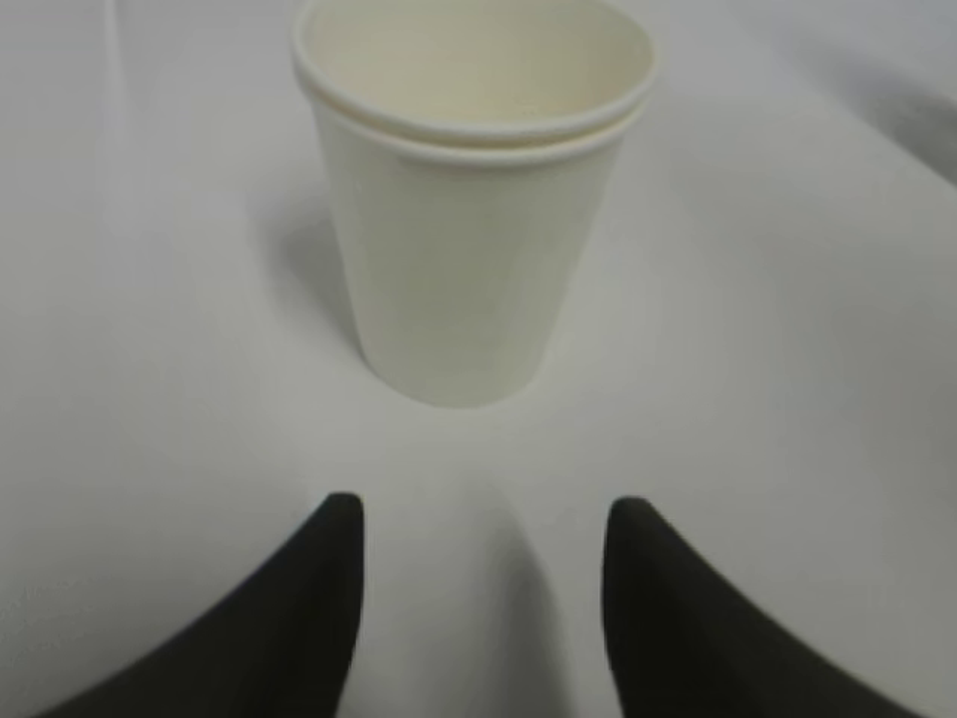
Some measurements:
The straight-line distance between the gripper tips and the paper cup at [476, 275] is 0.050 m.
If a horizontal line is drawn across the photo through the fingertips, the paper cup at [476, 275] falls above it.
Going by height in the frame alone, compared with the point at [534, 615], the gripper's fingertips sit higher.
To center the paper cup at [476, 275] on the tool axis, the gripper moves 0.003 m left and 0.032 m up.
